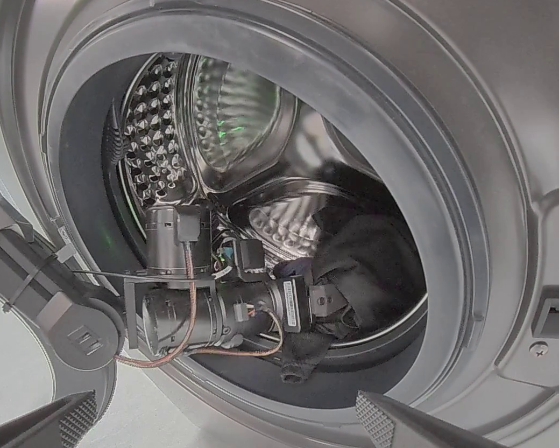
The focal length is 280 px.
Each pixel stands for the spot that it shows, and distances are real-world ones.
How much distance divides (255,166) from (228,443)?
0.550 metres

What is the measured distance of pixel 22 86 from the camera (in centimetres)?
14.0

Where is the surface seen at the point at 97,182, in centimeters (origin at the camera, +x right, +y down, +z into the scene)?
(-17.0, -4.4, 22.9)

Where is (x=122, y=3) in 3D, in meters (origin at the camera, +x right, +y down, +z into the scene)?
(-0.059, -0.094, 0.087)

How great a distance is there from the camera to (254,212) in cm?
51.8

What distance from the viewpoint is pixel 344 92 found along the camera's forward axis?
80 mm

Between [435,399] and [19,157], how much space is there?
1.272ft

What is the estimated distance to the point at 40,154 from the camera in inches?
7.38

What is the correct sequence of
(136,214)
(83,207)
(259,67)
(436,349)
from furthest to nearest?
(136,214) → (83,207) → (436,349) → (259,67)

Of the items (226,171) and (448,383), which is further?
(226,171)

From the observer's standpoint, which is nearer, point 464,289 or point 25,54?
point 464,289

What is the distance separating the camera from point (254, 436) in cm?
31.7

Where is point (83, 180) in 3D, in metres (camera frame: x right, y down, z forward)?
(-0.171, -0.043, 0.209)

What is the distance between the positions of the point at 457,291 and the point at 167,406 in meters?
0.745

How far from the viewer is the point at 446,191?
83 mm

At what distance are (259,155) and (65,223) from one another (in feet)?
0.995

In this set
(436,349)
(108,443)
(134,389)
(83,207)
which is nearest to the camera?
(436,349)

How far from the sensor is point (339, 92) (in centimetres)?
8.0

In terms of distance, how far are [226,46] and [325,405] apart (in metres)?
0.245

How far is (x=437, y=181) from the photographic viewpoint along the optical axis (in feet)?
0.271

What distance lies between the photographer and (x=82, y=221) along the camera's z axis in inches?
8.75

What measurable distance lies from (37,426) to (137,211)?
0.944ft

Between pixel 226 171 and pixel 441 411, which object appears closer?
pixel 441 411
